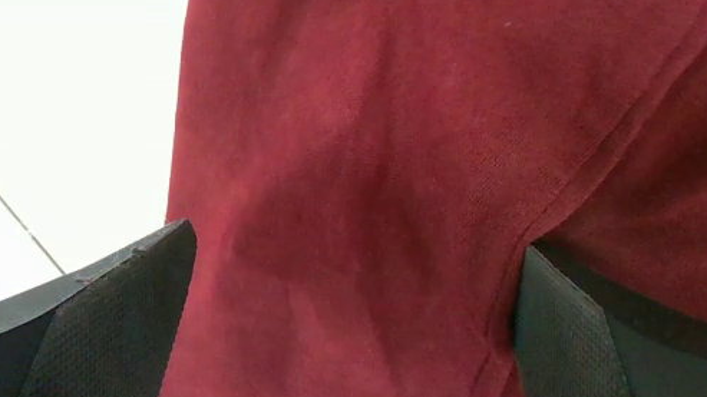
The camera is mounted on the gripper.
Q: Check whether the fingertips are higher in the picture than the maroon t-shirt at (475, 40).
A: No
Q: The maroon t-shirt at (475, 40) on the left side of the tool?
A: No
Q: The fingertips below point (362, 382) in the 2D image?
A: No
